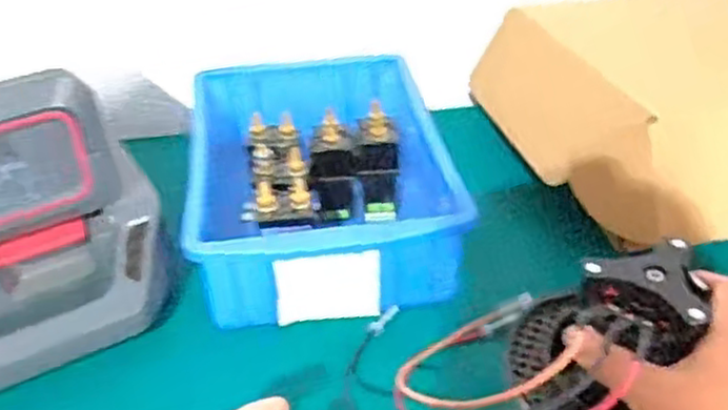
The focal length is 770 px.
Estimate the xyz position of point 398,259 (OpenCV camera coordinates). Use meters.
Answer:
(0.022, 0.034, 0.482)

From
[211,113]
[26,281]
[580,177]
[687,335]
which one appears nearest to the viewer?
[687,335]

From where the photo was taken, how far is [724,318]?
1.142ft

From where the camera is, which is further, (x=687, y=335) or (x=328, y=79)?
(x=328, y=79)

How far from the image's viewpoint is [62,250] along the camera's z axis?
47.0cm

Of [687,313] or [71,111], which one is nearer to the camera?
[687,313]

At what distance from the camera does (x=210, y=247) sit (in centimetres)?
45.1

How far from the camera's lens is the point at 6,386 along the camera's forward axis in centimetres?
45.0

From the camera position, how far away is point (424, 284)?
1.641ft

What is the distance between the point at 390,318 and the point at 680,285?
0.190 metres

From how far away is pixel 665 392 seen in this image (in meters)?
0.327

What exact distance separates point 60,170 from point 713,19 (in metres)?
0.655

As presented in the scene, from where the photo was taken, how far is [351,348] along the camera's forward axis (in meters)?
0.471

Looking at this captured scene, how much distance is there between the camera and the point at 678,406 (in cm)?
31.9

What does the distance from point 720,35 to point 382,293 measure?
509 mm

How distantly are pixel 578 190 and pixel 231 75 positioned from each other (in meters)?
0.291

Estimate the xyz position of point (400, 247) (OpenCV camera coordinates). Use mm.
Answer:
(23, 27, 480)

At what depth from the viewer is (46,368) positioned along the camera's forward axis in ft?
1.510

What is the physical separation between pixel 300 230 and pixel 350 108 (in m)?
0.194

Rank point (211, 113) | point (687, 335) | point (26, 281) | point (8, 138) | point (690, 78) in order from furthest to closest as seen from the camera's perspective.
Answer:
point (690, 78) > point (211, 113) > point (26, 281) > point (8, 138) > point (687, 335)

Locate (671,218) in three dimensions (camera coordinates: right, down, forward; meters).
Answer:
(0.193, 0.008, 0.480)

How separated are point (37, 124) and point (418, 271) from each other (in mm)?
242

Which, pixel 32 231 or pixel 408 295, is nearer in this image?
pixel 32 231
